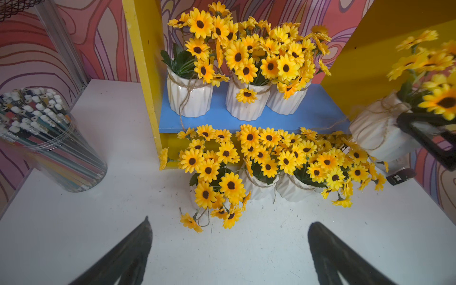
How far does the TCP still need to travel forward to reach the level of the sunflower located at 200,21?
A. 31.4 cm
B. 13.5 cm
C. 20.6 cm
C

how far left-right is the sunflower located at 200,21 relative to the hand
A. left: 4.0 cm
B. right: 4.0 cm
A

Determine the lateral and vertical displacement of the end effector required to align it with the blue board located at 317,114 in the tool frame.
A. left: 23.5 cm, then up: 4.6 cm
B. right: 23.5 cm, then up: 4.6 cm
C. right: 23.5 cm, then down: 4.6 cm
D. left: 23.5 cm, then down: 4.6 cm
C

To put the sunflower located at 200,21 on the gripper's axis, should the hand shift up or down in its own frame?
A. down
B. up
B

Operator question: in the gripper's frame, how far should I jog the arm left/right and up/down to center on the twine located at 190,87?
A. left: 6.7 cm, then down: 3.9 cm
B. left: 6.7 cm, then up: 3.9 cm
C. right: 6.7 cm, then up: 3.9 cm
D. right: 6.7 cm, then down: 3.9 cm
B

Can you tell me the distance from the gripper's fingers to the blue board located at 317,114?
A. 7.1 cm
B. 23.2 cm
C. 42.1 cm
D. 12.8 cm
C

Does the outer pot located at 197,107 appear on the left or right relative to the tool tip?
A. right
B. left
B

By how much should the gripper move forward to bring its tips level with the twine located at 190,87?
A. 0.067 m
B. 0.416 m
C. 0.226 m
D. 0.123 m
C

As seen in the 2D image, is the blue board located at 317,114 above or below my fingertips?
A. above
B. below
A

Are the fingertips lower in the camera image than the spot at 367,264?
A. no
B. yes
A

